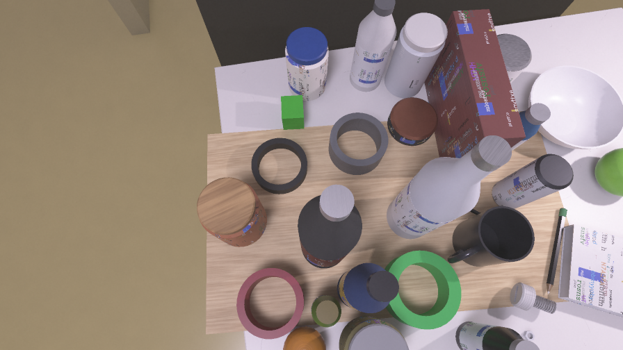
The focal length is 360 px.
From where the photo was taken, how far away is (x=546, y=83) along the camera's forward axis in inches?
26.19

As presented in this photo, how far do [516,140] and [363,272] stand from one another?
0.287 metres

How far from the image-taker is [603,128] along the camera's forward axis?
2.089 feet

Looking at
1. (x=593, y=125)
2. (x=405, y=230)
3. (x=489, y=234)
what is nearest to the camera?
(x=405, y=230)

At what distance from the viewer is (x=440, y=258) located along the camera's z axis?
54.4 cm

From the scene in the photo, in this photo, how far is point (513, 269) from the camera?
23.06 inches

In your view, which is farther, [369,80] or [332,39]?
[332,39]

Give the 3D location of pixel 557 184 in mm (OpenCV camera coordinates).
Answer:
(338, 13, 492)

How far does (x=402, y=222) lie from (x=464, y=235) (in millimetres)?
104

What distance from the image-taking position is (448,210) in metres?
0.416

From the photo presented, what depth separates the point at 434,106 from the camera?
65.4cm

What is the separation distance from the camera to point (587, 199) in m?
0.625

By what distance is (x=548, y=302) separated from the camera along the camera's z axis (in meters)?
0.545

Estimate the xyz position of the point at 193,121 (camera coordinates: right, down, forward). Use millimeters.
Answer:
(-447, -205, 1356)

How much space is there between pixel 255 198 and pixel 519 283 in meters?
0.429

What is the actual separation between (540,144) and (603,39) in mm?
294

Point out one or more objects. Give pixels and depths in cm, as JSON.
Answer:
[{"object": "bottle", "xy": [326, 310], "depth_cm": 48.0}, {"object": "mug", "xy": [496, 235], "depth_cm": 59.9}]

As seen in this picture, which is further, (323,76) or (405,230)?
(323,76)
